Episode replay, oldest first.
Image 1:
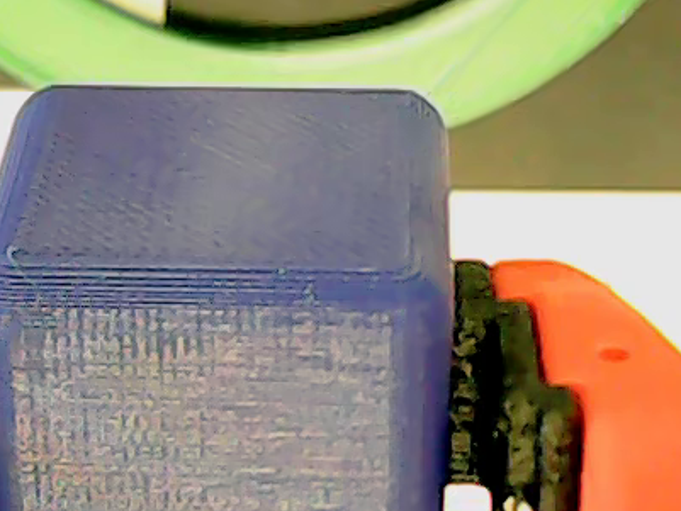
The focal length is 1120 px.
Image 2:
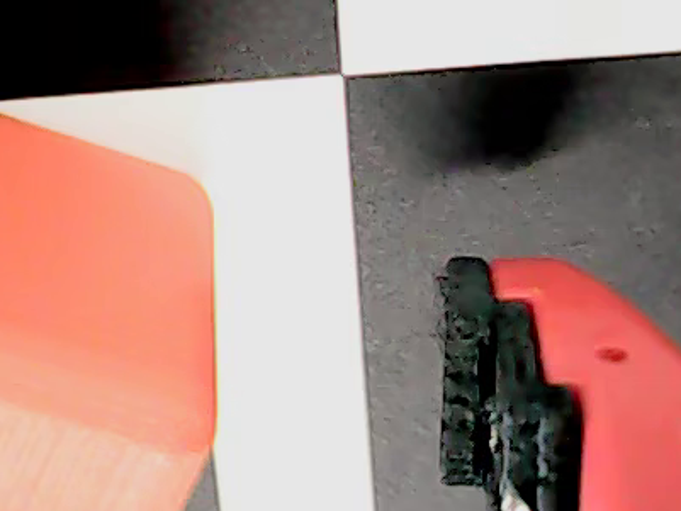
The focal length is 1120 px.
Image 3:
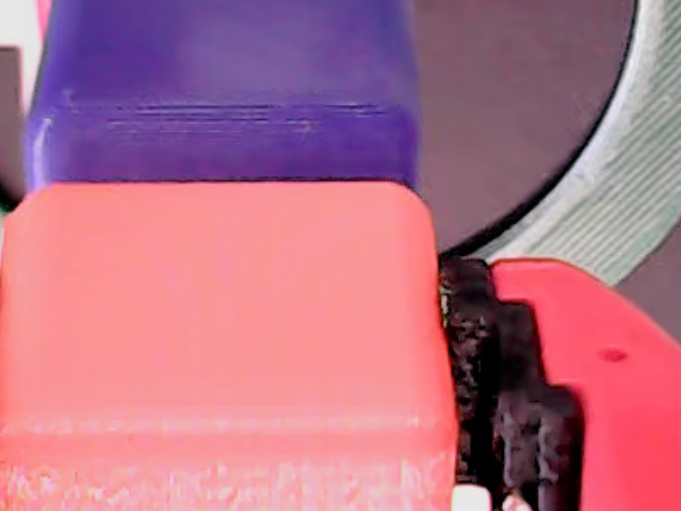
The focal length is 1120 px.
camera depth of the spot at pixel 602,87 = 10.3 cm.
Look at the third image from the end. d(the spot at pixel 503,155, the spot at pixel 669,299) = 2.7 cm.
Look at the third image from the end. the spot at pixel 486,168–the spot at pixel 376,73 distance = 1.6 cm.
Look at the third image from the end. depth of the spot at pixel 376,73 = 12.1 cm.
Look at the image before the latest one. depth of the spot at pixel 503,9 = 11.4 cm.
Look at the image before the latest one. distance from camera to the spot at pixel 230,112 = 11.9 cm.
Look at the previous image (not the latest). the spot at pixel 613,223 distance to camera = 12.4 cm.
